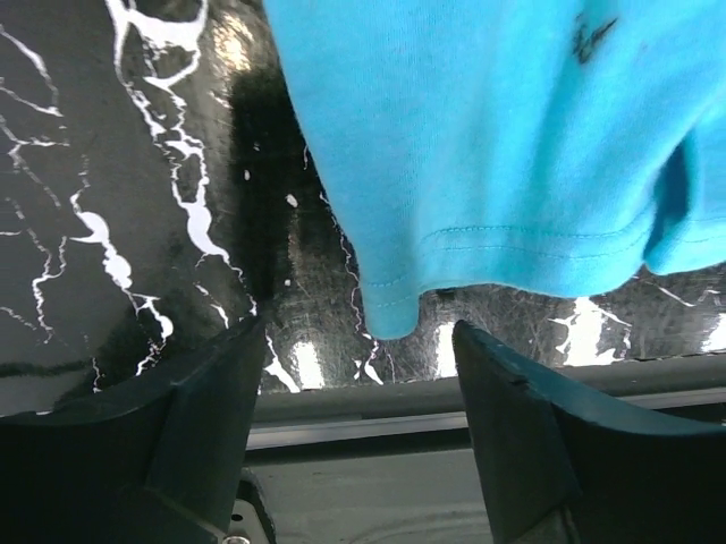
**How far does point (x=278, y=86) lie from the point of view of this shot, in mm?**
119

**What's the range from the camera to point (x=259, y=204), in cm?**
13.7

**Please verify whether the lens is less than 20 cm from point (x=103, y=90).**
Yes

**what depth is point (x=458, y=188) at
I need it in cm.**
12.7

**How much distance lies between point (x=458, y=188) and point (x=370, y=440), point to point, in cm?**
12.9

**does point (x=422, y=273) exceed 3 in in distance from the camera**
Yes

